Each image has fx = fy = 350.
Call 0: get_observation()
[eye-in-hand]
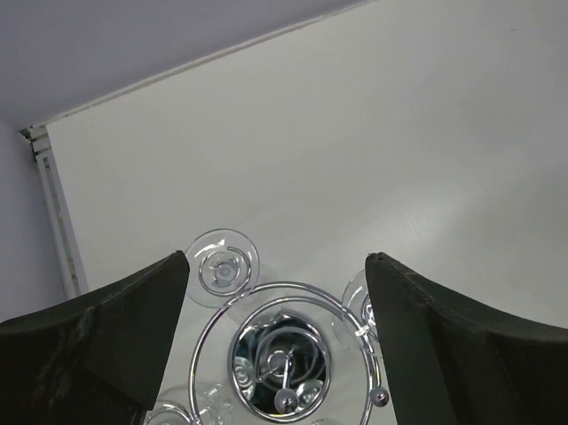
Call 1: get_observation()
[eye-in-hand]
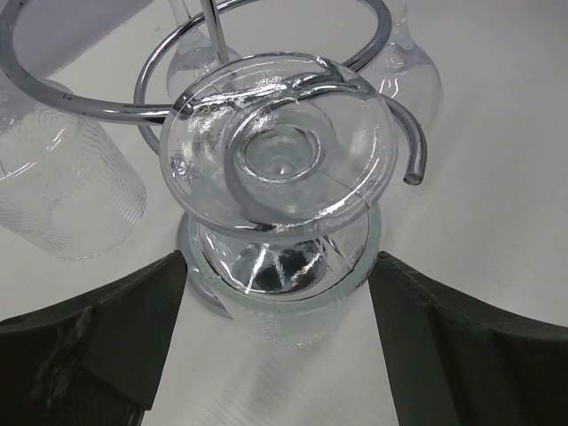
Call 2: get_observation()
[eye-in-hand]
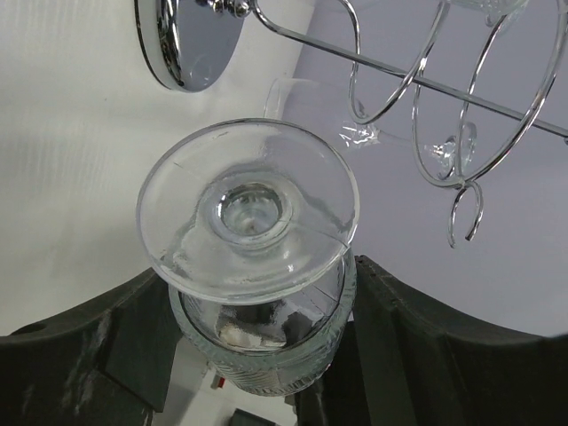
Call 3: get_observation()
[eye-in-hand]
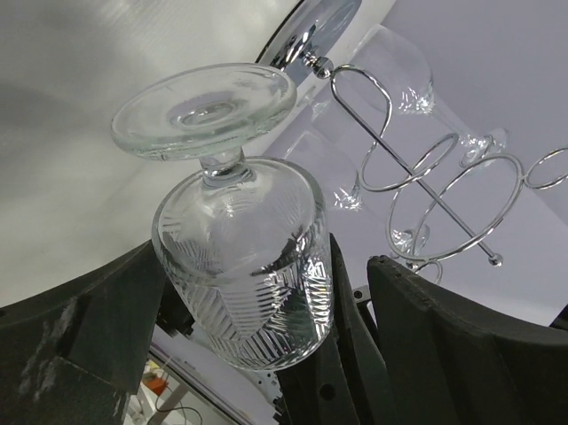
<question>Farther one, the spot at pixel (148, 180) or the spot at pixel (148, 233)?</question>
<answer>spot at pixel (148, 233)</answer>
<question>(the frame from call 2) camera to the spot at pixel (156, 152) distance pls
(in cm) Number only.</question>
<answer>29.1</answer>
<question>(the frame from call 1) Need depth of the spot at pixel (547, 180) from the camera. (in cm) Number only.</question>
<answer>34.0</answer>
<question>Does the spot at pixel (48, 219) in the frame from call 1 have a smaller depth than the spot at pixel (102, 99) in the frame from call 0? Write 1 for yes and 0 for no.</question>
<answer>1</answer>
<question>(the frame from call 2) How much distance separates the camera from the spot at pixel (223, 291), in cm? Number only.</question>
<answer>9.0</answer>
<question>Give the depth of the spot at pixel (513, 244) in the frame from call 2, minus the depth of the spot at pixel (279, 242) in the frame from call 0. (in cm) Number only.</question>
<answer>23.5</answer>
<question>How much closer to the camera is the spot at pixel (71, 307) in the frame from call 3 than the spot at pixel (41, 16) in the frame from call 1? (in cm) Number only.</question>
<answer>35.1</answer>
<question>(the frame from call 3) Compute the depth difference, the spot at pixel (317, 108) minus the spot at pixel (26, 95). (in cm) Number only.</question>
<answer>75.5</answer>
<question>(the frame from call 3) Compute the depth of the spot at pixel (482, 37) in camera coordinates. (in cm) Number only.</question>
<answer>66.9</answer>
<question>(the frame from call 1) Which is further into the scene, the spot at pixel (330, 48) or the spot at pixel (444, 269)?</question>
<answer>spot at pixel (330, 48)</answer>
